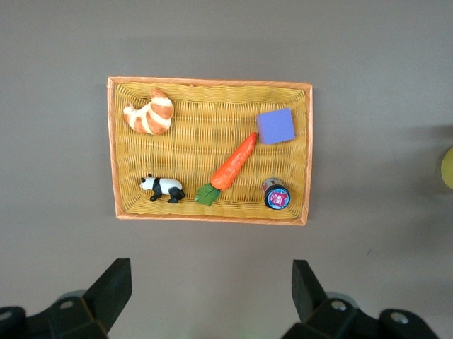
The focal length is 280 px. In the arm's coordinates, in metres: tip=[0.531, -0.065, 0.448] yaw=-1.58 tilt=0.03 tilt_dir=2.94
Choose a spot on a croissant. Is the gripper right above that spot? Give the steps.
Croissant: at (151, 119)
Where the gripper would land: (225, 179)
Offset right in the image ≈ -0.142 m
Offset up in the image ≈ 0.125 m
Image right, in the arm's axes = (cos(yaw), sin(yaw)) = (cos(-1.58), sin(-1.58)) = (-0.009, -1.000)
Image up, in the arm's axes = (-sin(yaw), cos(yaw)) = (1.000, -0.009)
Move = offset right * image right + offset up * image up = -0.142 * (-0.009, -1.000) + 0.125 * (1.000, -0.009) = (0.126, 0.141) m
Goal = tip + move = (0.531, -0.065) + (0.126, 0.141) = (0.657, 0.076) m
Distance to move = sqrt(0.126^2 + 0.141^2) = 0.189 m
Lined up (within 0.02 m)? 0.189 >= 0.02, so no
